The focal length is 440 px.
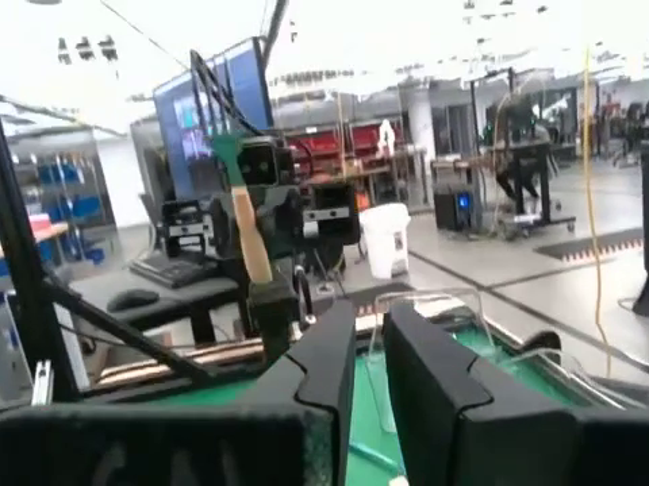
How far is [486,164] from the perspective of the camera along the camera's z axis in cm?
492.0

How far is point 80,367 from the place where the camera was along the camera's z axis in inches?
29.11

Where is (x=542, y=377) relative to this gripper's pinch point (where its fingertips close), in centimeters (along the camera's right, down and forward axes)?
(30.2, 17.4, 51.1)

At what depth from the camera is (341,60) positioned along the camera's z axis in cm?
519.6

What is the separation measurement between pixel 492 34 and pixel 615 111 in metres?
1.816

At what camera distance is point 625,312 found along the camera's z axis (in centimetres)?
258.8

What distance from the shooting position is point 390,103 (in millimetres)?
5389

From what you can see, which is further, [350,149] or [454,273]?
[350,149]

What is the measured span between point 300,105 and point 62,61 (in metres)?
2.626

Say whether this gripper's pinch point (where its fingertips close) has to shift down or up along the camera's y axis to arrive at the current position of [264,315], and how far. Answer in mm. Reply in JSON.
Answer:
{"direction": "down", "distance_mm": 51}

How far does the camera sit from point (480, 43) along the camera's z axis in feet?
17.101

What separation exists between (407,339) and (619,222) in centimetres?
512.4

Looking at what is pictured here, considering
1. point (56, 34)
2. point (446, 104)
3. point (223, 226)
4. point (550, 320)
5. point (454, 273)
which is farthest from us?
point (446, 104)

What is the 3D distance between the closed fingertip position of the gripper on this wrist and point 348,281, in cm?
382.5

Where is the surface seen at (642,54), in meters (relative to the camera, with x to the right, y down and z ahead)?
(3.794, -2.247, 5.142)

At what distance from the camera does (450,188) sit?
5.026 m

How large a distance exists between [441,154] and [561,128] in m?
1.493

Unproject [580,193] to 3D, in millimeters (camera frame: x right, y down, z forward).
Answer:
(3115, -599, 5265)

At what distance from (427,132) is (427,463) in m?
5.752

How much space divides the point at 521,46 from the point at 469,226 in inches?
90.66

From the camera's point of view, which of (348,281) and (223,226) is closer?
(223,226)

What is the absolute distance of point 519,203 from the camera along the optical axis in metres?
4.607

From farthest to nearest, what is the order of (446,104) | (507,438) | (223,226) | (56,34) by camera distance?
(446,104) > (56,34) > (223,226) > (507,438)

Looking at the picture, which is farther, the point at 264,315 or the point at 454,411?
the point at 264,315

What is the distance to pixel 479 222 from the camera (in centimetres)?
489.7

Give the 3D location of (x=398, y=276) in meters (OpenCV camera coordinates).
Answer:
(0.660, 0.297, 3.911)

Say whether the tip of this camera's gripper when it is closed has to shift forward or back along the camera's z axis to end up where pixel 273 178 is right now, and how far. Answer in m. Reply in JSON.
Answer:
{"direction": "forward", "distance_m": 0.318}
